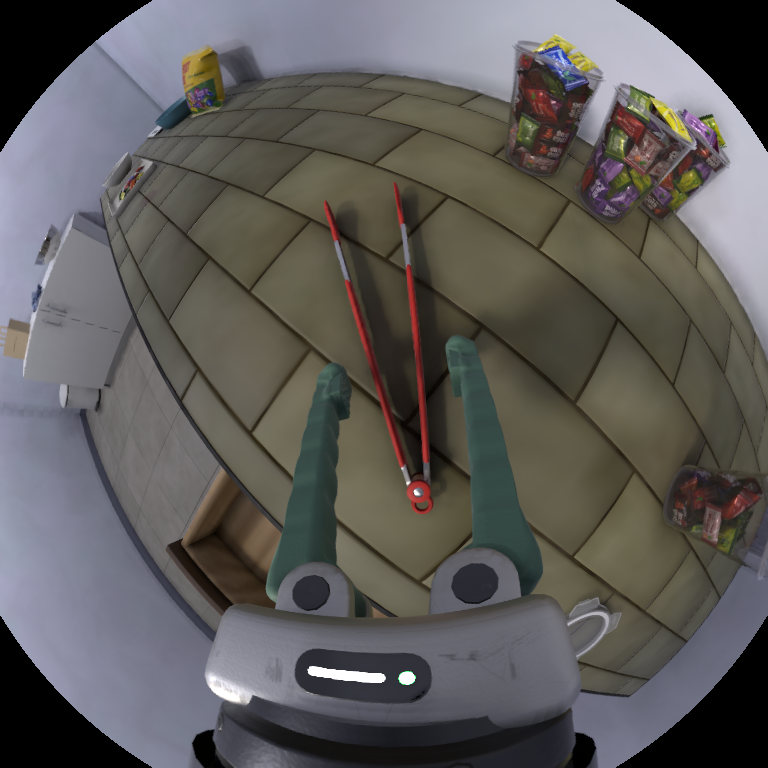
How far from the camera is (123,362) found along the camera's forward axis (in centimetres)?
130.6

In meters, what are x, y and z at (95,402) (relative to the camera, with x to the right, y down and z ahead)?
(-2.379, 0.153, 1.305)

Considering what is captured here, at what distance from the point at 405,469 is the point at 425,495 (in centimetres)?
2.2

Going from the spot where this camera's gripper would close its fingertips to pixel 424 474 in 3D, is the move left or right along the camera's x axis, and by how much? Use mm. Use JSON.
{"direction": "right", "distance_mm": 19}

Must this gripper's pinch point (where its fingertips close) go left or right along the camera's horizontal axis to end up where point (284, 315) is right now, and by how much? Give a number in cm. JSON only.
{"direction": "left", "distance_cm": 9.9}

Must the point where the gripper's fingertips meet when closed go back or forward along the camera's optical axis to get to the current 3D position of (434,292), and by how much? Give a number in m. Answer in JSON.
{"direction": "forward", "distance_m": 0.035}

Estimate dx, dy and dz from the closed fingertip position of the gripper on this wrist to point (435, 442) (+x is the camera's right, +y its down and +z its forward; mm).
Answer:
(30, 54, 23)

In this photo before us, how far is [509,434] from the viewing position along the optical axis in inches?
7.39

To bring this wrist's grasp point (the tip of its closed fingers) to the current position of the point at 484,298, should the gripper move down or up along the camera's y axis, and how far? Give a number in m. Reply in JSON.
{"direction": "up", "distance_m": 0.059}

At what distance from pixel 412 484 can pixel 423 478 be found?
15 millimetres

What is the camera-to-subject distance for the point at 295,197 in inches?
9.63

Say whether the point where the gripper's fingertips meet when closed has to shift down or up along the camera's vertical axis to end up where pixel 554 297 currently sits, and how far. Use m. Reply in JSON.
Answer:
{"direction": "up", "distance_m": 0.063}

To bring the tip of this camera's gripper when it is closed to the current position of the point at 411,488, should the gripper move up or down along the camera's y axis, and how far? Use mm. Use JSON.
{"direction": "down", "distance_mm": 79}

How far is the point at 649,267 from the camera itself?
173 millimetres

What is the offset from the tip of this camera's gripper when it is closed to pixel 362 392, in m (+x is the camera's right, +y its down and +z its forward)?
(-0.025, 0.017, 0.037)

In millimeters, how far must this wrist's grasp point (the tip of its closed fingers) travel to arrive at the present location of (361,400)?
50

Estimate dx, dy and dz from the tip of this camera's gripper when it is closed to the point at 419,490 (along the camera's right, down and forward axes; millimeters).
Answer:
(15, 80, -7)

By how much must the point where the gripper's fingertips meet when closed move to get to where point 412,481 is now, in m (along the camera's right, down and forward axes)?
(0.010, 0.075, -0.003)

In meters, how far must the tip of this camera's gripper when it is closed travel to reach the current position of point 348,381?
0.033
